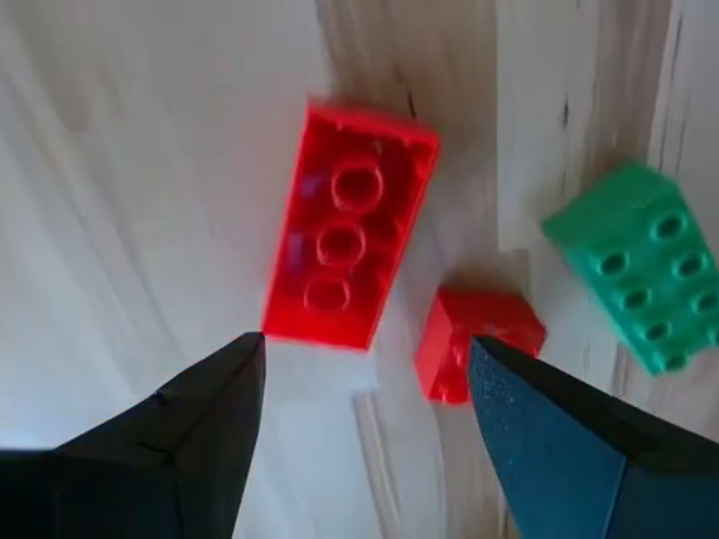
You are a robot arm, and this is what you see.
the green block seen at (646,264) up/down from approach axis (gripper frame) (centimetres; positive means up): 1.3
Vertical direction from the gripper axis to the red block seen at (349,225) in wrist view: up
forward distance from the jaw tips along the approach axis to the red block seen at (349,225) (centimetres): 2.2
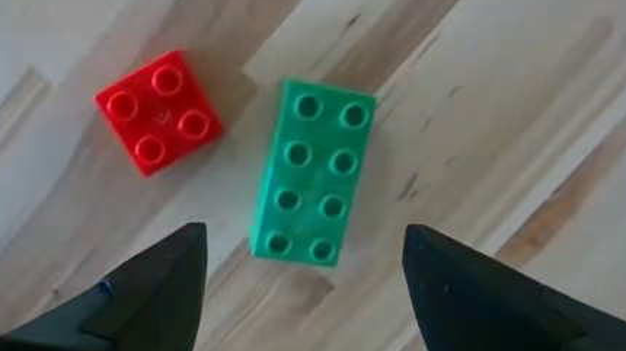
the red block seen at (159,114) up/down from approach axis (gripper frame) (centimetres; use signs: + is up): 1.9
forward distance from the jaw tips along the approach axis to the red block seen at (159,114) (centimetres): 5.1
